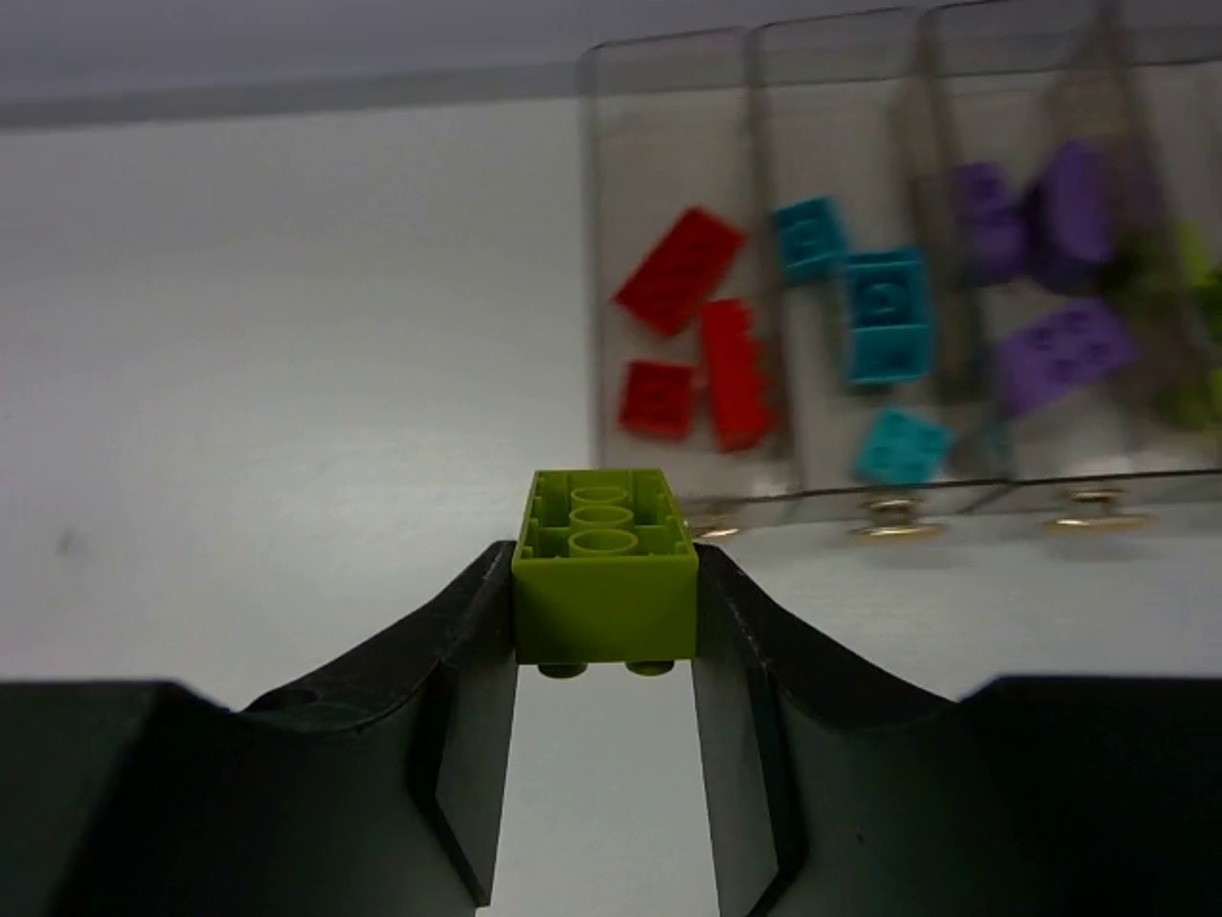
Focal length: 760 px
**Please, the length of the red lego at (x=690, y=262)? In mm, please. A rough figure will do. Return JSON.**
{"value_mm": 63}

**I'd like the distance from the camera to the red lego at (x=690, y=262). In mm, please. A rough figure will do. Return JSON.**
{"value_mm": 359}

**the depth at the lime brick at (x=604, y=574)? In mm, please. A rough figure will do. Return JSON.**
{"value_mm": 125}

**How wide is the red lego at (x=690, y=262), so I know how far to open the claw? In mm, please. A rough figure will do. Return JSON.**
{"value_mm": 34}

